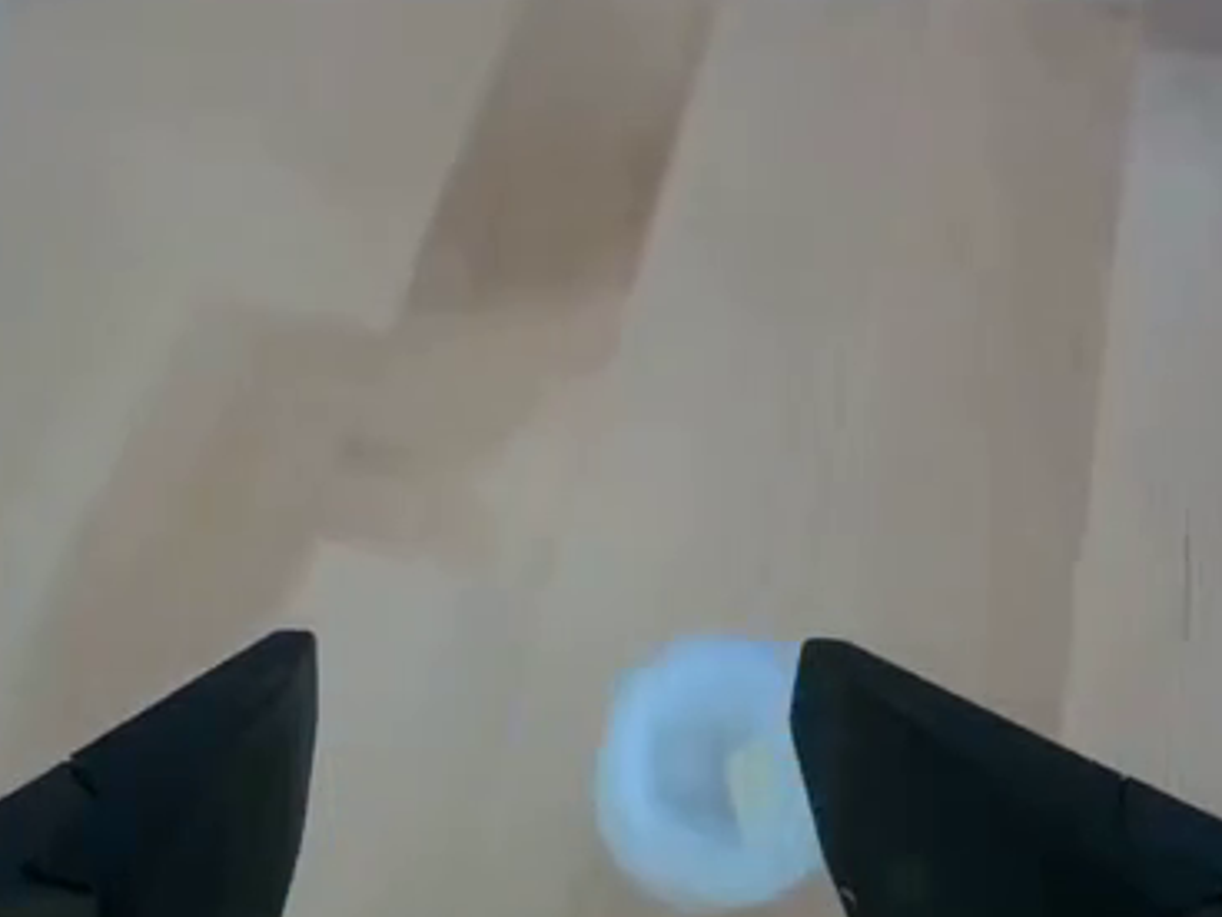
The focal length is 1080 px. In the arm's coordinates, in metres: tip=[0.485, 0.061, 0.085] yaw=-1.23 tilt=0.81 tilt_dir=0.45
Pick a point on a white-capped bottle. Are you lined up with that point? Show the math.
White-capped bottle: at (705, 769)
Where the gripper would land if lowered vertically: (580, 836)
Offset right in the image ≈ 0.022 m
Offset up in the image ≈ 0.011 m
Image right, in the arm's axes = (cos(yaw), sin(yaw)) = (cos(-1.23), sin(-1.23)) = (0.334, -0.942)
Image up, in the arm's axes = (-sin(yaw), cos(yaw)) = (0.942, 0.334)
Move = offset right × image right + offset up × image up = 0.022 × (0.334, -0.942) + 0.011 × (0.942, 0.334) = (0.018, -0.017) m
Goal = tip + move = (0.485, 0.061) + (0.018, -0.017) = (0.503, 0.044) m
Length of the move = √(0.018² + (-0.017)²) = 0.025 m
Lined up (within 0.02 m)? 0.025 ≥ 0.02, so no
